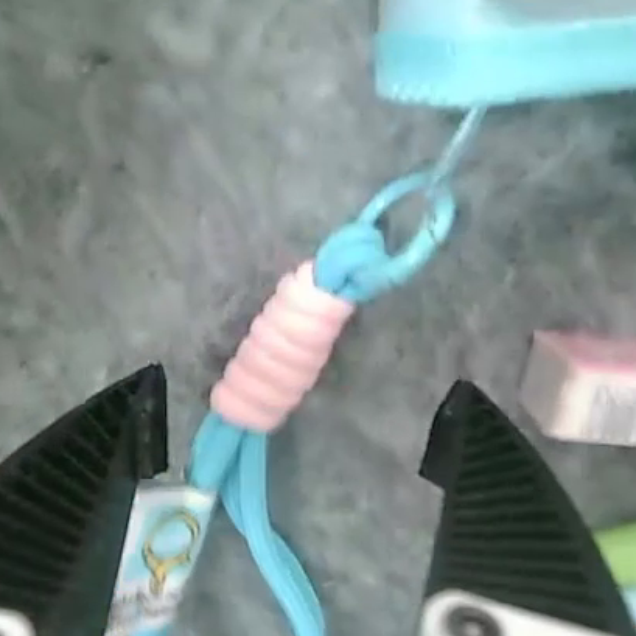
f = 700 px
<question>would the pink bead be more than 4 centimetres across</question>
<answer>Nope</answer>
<question>Roughly how long would you say the pink bead is in cm? Write numbers in words.</question>
<answer>Three centimetres</answer>
<question>What distance is the pink eraser from the camera at in cm? Write numbers in words.</question>
<answer>Thirteen centimetres</answer>
<question>Tell me the distance between the pink eraser @ (622, 391) and the pink bead @ (283, 347). (Unit: cm) Write numbers in words.</question>
<answer>Six centimetres</answer>
<question>What's the z-distance of the pink bead from the camera in cm? Write numbers in words.</question>
<answer>Fourteen centimetres</answer>
